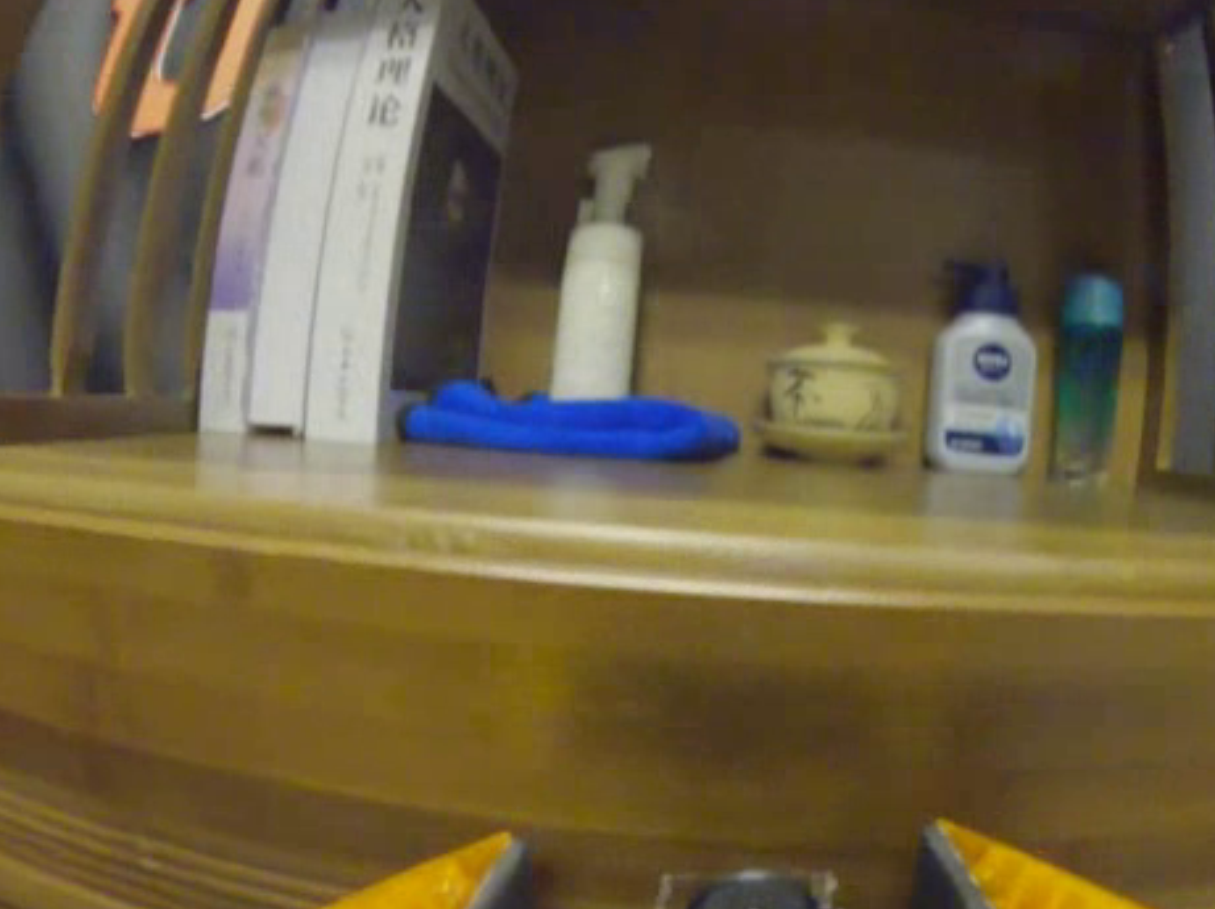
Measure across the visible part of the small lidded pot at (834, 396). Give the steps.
Real span ≈ 8.6 cm
Opposite edges: (766, 385), (900, 398)
Span in the image = √((900 − 766)² + (398 − 385)²) = 135 px
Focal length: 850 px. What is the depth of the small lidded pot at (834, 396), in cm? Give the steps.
Distance = focal length × real span / span in the image = 850 × 8.6 / 135 = 54.1 cm
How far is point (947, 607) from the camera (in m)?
0.152
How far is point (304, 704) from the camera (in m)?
0.151
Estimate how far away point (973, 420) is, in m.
0.557
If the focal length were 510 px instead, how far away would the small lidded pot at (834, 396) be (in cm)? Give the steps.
Distance = focal length × real span / span in the image = 510 × 8.6 / 135 = 32.5 cm
